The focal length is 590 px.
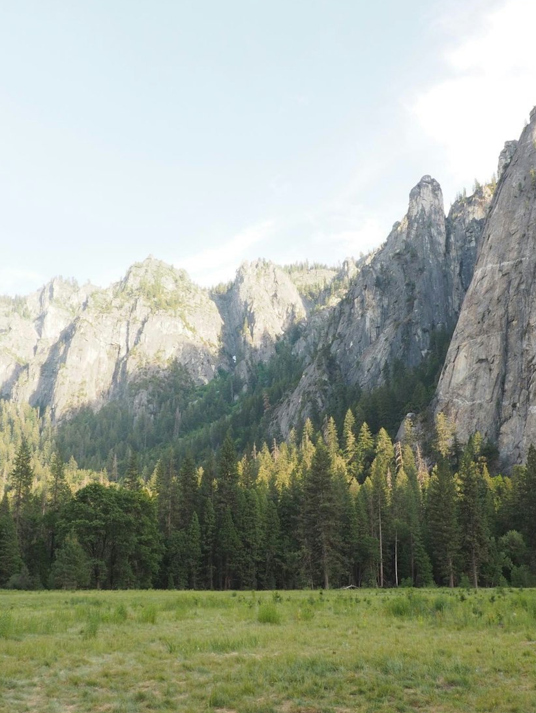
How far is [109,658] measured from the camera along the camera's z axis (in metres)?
17.7

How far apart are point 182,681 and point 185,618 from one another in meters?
11.9

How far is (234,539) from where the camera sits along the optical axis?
2956 inches

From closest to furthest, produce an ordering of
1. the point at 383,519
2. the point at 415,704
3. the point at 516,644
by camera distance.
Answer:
the point at 415,704, the point at 516,644, the point at 383,519

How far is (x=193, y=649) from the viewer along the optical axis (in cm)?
1886

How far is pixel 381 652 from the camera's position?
17.3 m

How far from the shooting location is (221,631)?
2224 cm

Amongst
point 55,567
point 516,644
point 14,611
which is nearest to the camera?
point 516,644

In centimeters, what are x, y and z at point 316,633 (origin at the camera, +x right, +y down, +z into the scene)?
(178, 1026, 2179)

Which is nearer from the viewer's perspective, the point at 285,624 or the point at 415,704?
the point at 415,704

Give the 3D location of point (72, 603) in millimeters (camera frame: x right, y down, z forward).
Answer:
(-11417, 14488, 33972)

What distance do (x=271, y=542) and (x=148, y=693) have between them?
66.1 metres

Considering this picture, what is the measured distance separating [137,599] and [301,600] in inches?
419

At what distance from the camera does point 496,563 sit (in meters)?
69.5

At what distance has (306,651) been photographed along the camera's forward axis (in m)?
18.2

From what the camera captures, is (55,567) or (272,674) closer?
(272,674)

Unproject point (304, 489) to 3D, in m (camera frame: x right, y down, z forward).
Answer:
(4.74, 17.45, 76.76)

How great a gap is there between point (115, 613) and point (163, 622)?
3028mm

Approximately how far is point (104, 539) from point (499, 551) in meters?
47.5

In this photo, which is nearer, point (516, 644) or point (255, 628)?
point (516, 644)

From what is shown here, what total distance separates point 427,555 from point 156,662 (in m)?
63.5

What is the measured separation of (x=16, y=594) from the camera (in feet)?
150

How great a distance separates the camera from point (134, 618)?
1048 inches
